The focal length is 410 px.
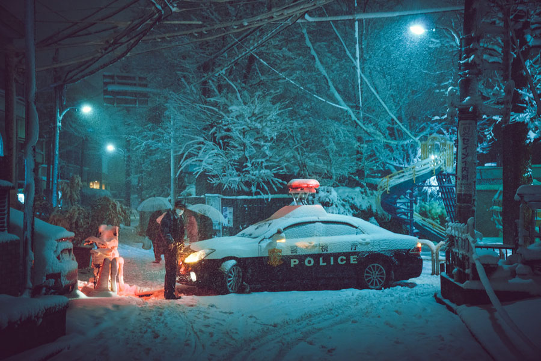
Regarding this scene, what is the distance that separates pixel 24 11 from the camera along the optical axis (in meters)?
6.37

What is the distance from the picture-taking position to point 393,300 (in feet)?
23.4

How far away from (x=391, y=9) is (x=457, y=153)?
13658mm

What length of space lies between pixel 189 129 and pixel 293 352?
14860 mm

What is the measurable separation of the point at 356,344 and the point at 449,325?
4.86 feet

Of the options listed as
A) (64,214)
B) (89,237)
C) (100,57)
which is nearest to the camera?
(89,237)

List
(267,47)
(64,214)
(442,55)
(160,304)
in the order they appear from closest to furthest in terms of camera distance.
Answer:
(160,304) → (64,214) → (267,47) → (442,55)

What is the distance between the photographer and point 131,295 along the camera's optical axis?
27.9 ft

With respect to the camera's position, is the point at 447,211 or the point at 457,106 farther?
the point at 447,211

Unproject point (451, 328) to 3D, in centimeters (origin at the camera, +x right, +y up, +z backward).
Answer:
(237, -193, -532)

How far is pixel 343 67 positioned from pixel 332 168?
542 centimetres

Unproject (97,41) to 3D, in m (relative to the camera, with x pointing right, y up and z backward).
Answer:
(-3.96, 3.17, -9.31)

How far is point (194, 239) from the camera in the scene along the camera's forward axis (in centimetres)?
1531

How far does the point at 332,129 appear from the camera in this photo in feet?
60.7

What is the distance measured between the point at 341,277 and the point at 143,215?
16361 mm

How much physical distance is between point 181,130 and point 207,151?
2.06 m

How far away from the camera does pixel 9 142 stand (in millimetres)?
8672

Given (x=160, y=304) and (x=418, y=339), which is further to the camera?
(x=160, y=304)

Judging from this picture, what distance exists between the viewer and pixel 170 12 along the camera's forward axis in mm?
8133

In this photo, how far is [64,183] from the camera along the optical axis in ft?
58.9

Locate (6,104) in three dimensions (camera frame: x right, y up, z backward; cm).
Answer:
(-589, 168, -907)

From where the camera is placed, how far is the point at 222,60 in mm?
18047

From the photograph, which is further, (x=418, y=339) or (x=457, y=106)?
(x=457, y=106)
